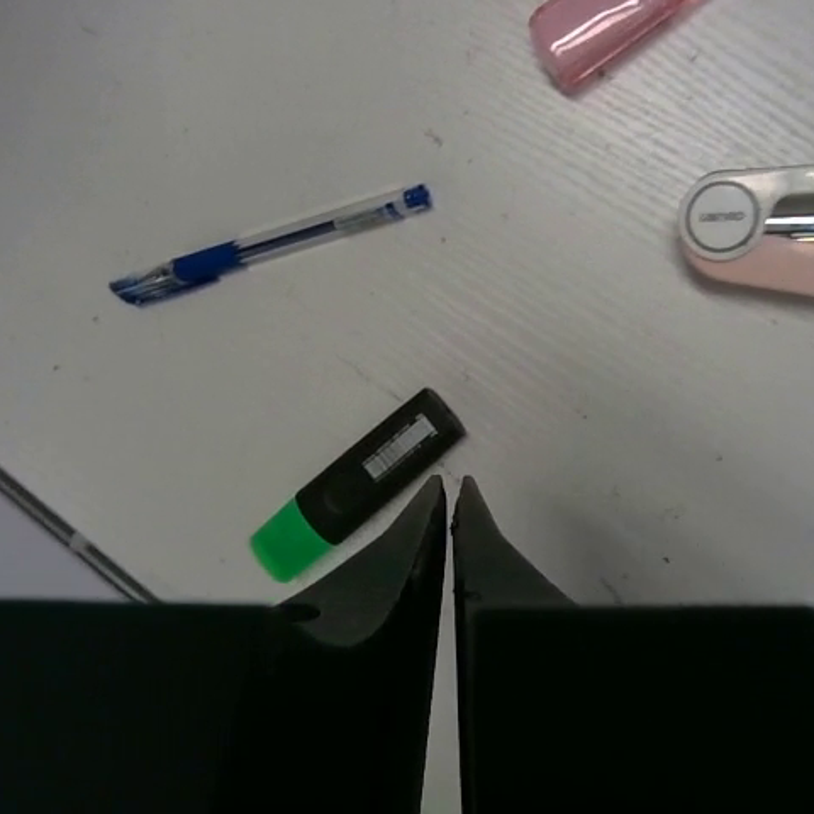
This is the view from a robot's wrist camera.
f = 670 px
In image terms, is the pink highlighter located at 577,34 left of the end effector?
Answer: no
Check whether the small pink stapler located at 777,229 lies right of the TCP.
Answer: yes
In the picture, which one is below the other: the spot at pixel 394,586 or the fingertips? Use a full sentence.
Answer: The spot at pixel 394,586 appears below the fingertips in the picture.
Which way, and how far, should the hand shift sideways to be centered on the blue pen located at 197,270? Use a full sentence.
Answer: The side-to-side move that centers the gripper on the blue pen is 0.111m to the left.
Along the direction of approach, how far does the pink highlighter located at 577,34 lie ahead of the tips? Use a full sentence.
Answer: Moving straight along its axis, the tool tip reaches the level of the pink highlighter located at 577,34 after 0.150m.
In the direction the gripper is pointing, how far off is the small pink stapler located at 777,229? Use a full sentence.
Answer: To be level with the small pink stapler located at 777,229, the gripper must still advance 0.088m.
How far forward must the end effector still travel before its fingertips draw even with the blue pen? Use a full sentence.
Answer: The blue pen lies ahead of the gripper tips, along the gripper axis, by 0.138m.
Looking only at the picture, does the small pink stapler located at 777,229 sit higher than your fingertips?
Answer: Yes.
